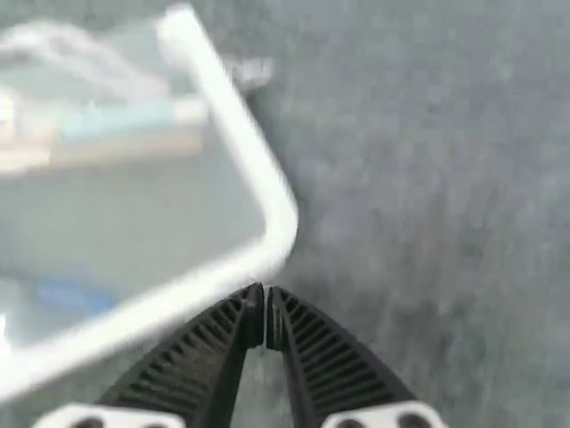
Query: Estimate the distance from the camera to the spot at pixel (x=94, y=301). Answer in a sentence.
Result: The camera is separated from the spot at pixel (x=94, y=301) by 15.9 centimeters.
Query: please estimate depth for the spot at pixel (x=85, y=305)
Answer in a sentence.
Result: The estimated depth of the spot at pixel (x=85, y=305) from the camera is 15.8 centimeters.
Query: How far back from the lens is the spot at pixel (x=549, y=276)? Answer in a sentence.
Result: The range from the camera to the spot at pixel (x=549, y=276) is 17.5 centimeters.
